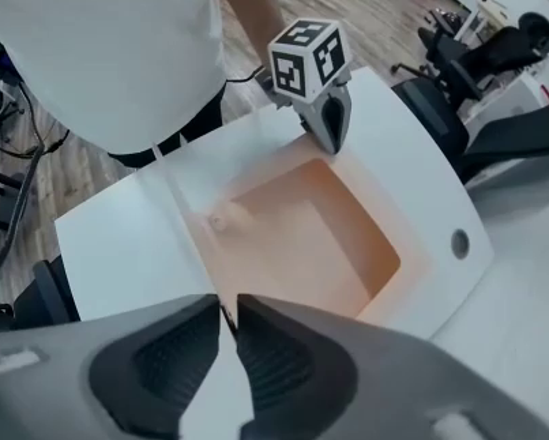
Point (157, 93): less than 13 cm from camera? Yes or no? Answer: No.
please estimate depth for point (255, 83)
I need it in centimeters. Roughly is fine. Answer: 132 cm.
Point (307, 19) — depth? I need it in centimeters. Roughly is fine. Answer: 19 cm.
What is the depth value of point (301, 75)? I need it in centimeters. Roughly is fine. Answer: 20 cm.
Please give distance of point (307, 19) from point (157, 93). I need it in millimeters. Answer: 258 mm.
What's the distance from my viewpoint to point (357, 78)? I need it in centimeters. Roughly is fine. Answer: 47 cm.
